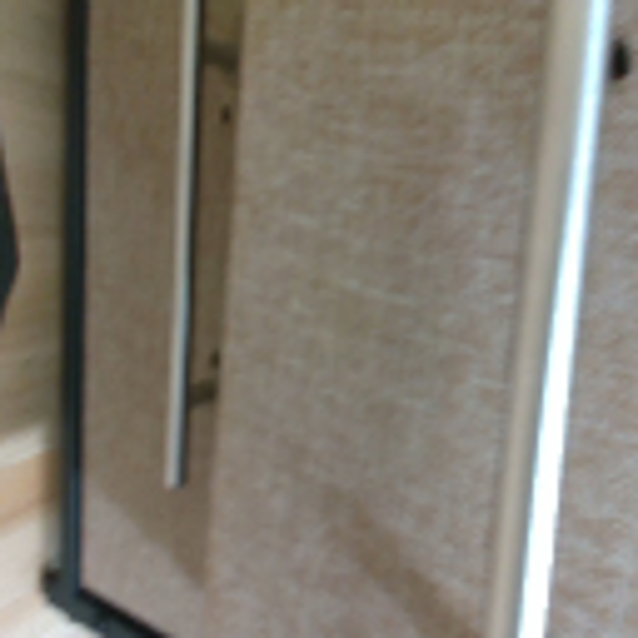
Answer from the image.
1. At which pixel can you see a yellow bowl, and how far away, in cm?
Yellow bowl not found
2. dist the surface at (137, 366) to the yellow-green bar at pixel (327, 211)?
Yellow-green bar not visible
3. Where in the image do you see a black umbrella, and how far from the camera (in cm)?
Not found
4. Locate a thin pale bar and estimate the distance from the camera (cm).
(181, 251), 37.2 centimeters
